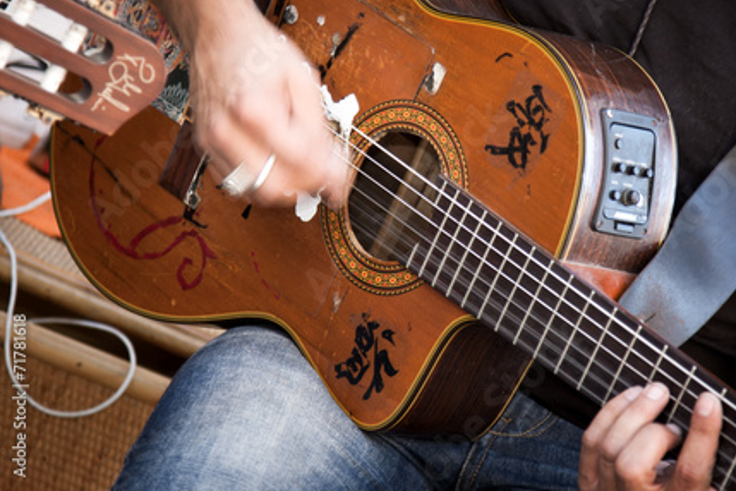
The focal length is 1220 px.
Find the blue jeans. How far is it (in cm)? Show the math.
Pixel: (318, 440)
Edges: (150, 419), (575, 460)
Size in the image = sqrt((575 - 150)**2 + (460 - 419)**2) = 427 px
True size ~ 29.4 cm
Distance = focal length * true size / size in the image = 1220 * 29.4 / 427 = 84.0 cm
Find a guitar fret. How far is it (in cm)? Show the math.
Pixel: (481, 263)
Edges: (464, 306), (498, 222)
Size in the image = sqrt((498 - 464)**2 + (306 - 222)**2) = 91 px
True size ~ 6.0 cm
Distance = focal length * true size / size in the image = 1220 * 6.0 / 91 = 80.4 cm
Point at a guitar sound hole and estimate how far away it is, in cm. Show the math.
Pixel: (393, 196)
Edges: (378, 258), (409, 134)
Size in the image = sqrt((409 - 378)**2 + (258 - 134)**2) = 128 px
True size ~ 8.9 cm
Distance = focal length * true size / size in the image = 1220 * 8.9 / 128 = 84.8 cm
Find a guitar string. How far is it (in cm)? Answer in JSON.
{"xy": [573, 308], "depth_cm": 78.9}
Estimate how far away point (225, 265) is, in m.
0.897
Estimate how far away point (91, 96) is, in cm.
73.6
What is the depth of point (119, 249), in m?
0.933
